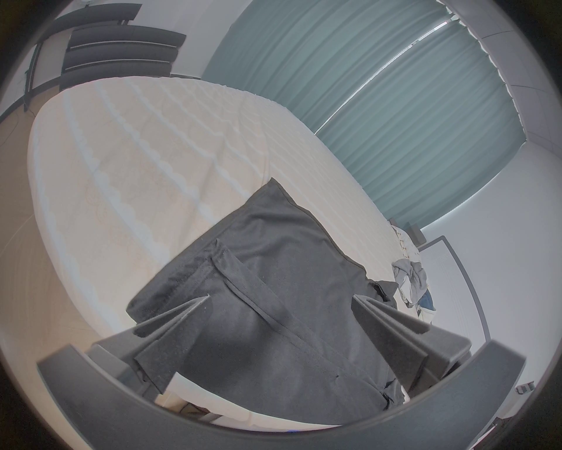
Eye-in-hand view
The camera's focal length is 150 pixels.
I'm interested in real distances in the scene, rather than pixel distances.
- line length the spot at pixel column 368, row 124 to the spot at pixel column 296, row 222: 158 centimetres
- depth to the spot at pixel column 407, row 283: 53 centimetres
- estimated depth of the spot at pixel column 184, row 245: 14 centimetres
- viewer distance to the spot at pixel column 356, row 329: 22 centimetres
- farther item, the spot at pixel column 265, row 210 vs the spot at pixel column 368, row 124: the spot at pixel column 368, row 124
